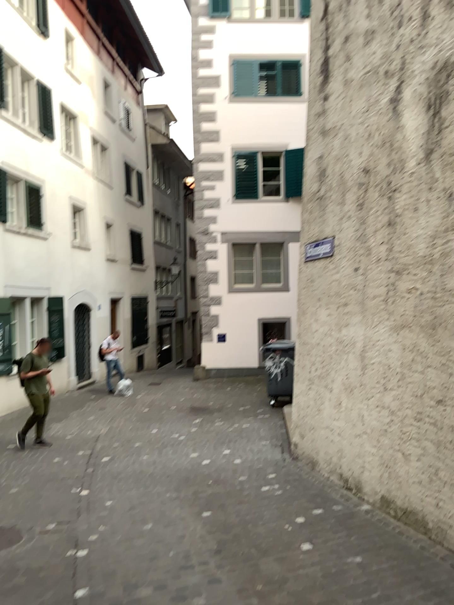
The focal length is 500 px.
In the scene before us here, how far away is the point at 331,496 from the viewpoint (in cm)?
489

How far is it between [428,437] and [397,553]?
2.80 feet

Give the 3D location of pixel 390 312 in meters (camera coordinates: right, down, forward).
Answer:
(1.39, 0.10, 4.32)

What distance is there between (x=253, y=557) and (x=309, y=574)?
1.66 feet

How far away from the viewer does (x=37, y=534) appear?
14.9ft

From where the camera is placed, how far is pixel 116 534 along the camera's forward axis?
14.6 feet

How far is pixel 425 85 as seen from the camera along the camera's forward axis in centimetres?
390

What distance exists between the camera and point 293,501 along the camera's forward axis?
4.88 meters

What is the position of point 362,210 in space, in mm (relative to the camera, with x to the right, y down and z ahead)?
(1320, -892, 4973)

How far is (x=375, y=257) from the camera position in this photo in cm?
462

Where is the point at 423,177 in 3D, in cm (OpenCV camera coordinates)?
(150, -95, 388)

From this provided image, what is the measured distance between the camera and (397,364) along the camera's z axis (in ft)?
13.7

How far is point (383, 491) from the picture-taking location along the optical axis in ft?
14.3

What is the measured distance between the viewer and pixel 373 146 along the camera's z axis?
4.72 meters
